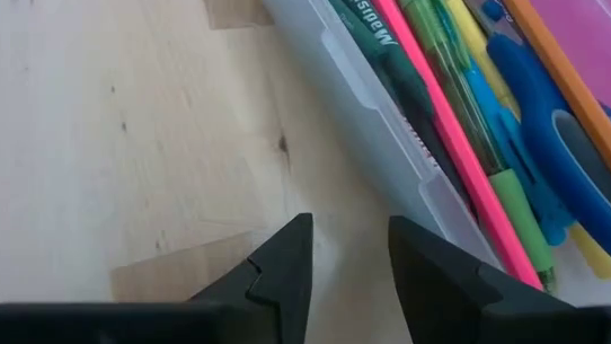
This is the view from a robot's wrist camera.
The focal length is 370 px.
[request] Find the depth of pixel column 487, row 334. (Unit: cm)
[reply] 5.6 cm
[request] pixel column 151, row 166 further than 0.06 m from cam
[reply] yes
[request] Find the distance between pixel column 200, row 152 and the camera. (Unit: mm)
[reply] 115 mm
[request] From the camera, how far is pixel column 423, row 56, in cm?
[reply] 11.0 cm
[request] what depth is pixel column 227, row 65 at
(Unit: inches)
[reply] 5.1 in
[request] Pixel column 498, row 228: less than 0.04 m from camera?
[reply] no
